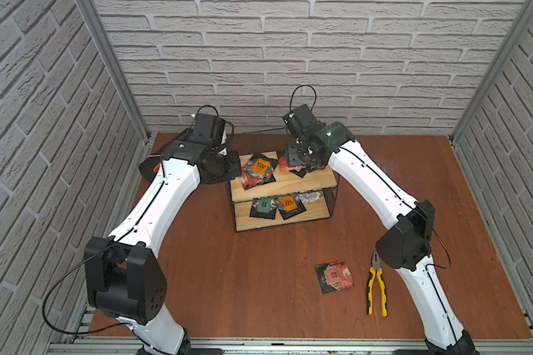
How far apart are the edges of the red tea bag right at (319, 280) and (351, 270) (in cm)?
9.1
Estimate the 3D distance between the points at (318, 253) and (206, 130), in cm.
49.9
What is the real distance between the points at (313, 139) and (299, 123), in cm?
7.3
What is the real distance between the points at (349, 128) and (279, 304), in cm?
69.9
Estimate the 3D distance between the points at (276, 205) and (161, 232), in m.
0.535
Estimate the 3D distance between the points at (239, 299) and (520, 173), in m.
0.859
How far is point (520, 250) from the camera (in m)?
0.938
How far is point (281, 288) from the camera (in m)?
0.875
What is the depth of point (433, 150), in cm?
120.4
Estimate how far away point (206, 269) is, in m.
0.911
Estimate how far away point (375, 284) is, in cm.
87.4
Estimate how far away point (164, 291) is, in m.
0.503
